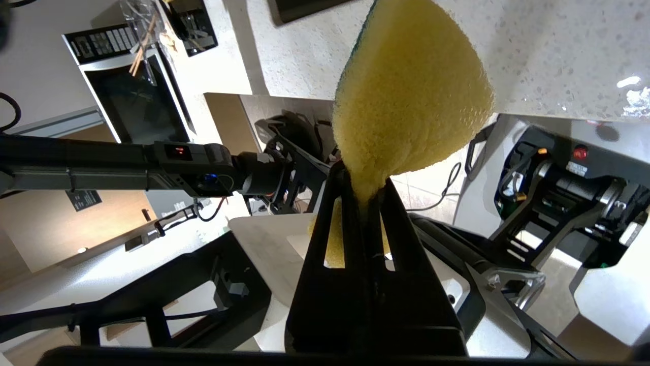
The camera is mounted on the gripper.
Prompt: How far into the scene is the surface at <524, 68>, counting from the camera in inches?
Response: 8.1

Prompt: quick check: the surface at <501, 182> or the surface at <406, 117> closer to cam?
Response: surface at <406, 117>

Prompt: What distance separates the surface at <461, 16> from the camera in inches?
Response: 8.9

